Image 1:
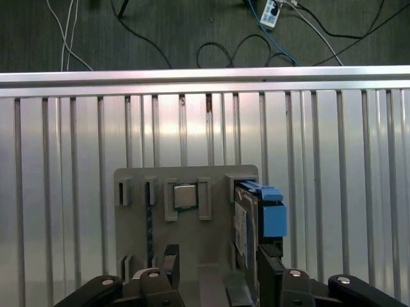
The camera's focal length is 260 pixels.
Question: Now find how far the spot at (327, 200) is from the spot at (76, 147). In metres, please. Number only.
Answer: 0.382

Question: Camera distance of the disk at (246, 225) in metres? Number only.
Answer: 0.261

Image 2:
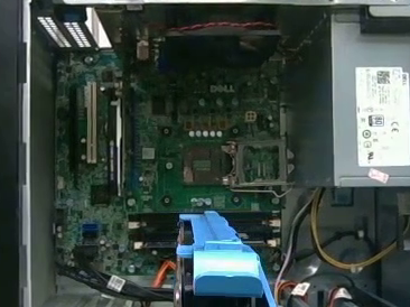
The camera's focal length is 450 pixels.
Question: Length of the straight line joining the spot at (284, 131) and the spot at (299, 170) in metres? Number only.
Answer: 0.067

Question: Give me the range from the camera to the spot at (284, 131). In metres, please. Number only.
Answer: 0.497

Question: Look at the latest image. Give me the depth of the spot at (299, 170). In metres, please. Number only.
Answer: 0.444

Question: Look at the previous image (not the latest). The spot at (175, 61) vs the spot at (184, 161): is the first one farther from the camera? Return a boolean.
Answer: true

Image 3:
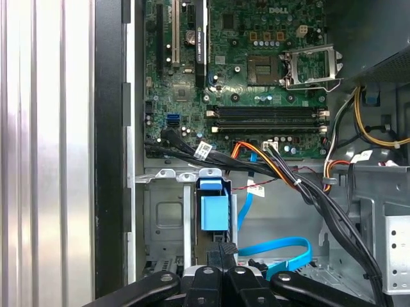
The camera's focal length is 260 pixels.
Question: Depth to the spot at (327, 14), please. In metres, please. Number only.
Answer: 0.346

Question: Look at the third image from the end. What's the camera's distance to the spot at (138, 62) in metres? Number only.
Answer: 1.218

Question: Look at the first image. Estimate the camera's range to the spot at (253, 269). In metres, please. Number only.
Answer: 0.239

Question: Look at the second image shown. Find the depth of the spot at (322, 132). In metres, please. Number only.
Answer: 0.377

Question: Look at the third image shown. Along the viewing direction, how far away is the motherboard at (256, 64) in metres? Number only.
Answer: 0.339

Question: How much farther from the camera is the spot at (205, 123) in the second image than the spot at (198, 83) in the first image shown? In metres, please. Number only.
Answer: 0.107

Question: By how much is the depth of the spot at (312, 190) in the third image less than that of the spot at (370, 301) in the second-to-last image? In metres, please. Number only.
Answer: 0.142

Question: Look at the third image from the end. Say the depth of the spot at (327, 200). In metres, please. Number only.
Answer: 0.382

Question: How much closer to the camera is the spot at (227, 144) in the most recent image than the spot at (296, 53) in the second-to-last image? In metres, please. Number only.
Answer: 0.126

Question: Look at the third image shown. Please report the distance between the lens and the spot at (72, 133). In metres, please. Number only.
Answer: 0.349

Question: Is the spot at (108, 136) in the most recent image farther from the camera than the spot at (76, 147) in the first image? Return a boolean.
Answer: false

